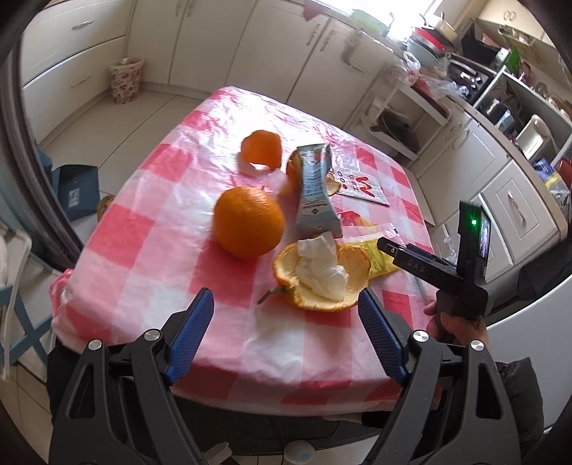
[request] Camera-wise, the worktop near (150,200) or the spot at (137,331), which is closer?
[reply] spot at (137,331)
[request] Can you tell me which is farther away, the spot at (284,205) or the spot at (193,410)?
[reply] spot at (193,410)
[request] between the spot at (307,87) and the spot at (414,388) which is further from camera
[reply] spot at (307,87)
[request] In the actual world, the worktop near (150,200) is how far from the spot at (252,93)? (Unit: mm) Roughly is fine. Number only.
[reply] 362
[request] Judging from the image, how far is the spot at (240,147) from the spot at (284,205)? (Unit: mm) Roughly is fine. Number only.
[reply] 108
[request] Could you check which is nearer to the camera, the spot at (240,147) or the spot at (252,93)?
[reply] spot at (240,147)
